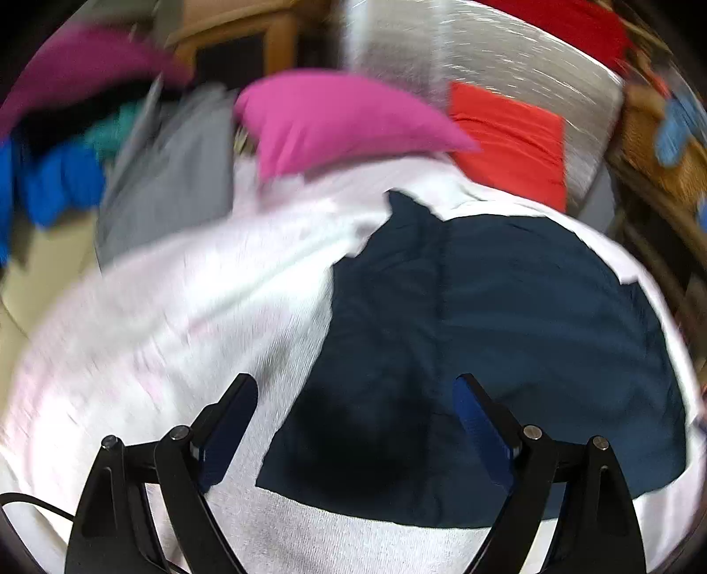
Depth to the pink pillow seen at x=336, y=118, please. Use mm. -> 304 mm
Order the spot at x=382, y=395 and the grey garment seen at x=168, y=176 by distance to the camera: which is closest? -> The spot at x=382, y=395
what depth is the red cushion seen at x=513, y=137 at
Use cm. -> 57 cm
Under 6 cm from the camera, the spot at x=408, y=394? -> No
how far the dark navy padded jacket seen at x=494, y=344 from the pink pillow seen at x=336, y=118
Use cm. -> 33 cm
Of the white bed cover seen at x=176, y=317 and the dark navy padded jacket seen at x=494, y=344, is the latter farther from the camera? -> No
